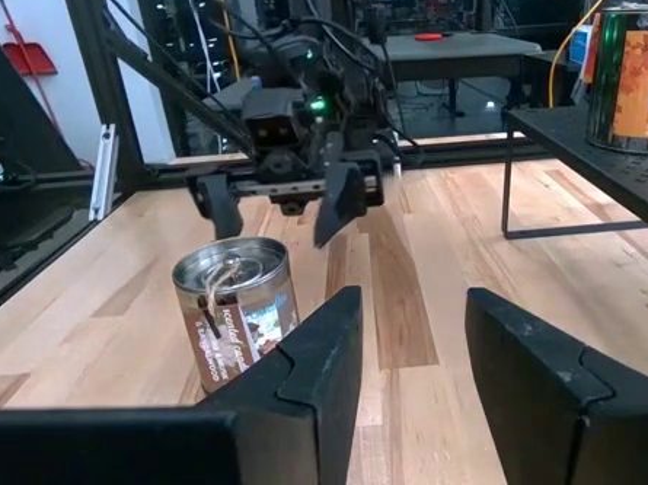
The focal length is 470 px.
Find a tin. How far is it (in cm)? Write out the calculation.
Pixel: (233, 287)
Edges: (185, 325), (293, 295)
Apparent span = sqrt((293 - 185)**2 + (325 - 295)**2) = 112 px
Physical span ~ 7.0 cm
Depth = focal length * physical span / apparent span = 470 * 7.0 / 112 = 29.4 cm
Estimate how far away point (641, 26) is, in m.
0.307
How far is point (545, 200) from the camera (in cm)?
62.7
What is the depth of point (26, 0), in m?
3.287
